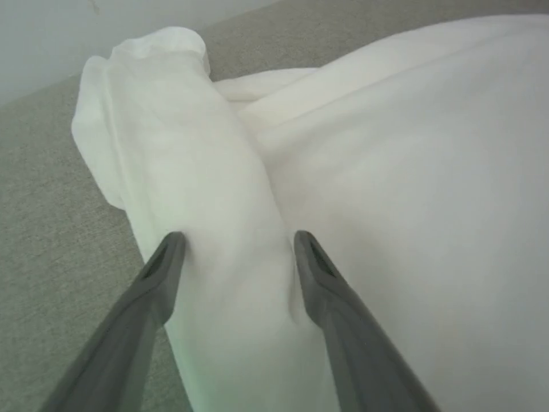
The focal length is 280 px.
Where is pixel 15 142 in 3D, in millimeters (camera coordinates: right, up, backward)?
(-171, 42, -168)

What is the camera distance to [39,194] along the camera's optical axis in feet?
0.463

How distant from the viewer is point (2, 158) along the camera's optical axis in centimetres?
15.9

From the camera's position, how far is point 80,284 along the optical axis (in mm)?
114

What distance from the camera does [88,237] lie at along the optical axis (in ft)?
0.414

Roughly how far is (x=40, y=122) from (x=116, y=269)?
0.456ft

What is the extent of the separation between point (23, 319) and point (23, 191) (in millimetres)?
75

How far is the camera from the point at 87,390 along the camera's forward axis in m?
0.049

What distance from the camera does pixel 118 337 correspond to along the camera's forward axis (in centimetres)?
6.1

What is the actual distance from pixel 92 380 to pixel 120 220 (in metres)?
0.093

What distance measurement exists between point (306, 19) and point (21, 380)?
30.6 cm

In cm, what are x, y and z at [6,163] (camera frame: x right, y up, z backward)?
(-16.6, 2.6, -15.7)

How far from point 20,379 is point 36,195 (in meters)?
0.091

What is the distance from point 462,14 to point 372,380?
312 millimetres

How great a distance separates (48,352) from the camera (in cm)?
10.0

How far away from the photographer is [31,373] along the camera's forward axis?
3.81 inches

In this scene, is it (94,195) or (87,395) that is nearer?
(87,395)

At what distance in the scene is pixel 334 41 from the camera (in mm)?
222

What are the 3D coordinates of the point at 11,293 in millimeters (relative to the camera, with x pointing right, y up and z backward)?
(-115, -38, -112)
